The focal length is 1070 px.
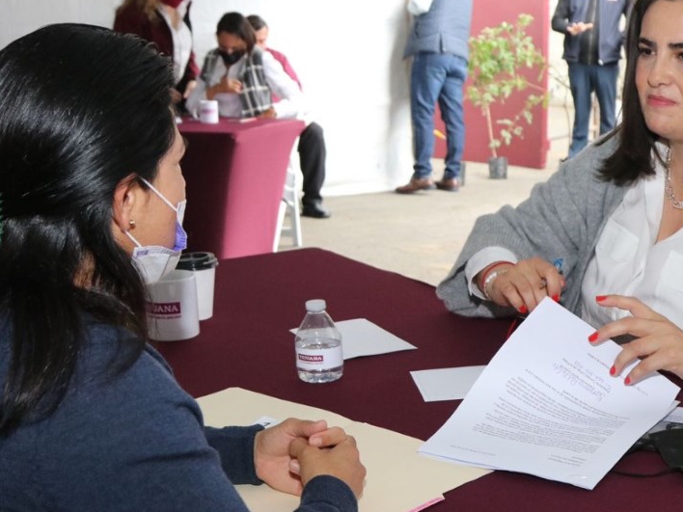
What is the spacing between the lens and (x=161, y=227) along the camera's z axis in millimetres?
1030

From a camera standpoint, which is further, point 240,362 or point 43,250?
point 240,362

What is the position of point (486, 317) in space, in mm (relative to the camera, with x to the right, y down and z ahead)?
(241, 102, 1771)

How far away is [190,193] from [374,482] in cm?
357

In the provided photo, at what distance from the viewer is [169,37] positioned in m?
6.13

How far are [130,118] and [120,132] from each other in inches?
0.8

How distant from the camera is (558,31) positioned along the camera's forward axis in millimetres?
8019

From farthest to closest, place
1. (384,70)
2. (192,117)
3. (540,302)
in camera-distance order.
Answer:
(384,70) > (192,117) > (540,302)

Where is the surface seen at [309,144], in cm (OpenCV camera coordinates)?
(-21, -73, 703)

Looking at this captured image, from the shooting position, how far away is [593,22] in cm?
791

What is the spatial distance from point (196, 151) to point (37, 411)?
12.4ft

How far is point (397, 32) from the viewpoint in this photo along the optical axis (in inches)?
305

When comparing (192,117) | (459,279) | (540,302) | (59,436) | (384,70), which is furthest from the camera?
(384,70)

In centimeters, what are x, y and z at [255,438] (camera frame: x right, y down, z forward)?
(-9, 20, 118)

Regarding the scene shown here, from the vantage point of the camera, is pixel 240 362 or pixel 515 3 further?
pixel 515 3

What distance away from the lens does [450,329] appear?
5.62 feet

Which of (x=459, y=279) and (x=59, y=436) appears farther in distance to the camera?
(x=459, y=279)

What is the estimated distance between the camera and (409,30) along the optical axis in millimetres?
7775

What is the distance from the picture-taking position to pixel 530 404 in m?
1.30

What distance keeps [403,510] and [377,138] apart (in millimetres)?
6852

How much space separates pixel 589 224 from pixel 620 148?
0.48 ft

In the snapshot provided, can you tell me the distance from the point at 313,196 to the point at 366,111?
1.02m

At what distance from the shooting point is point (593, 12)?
7905 mm
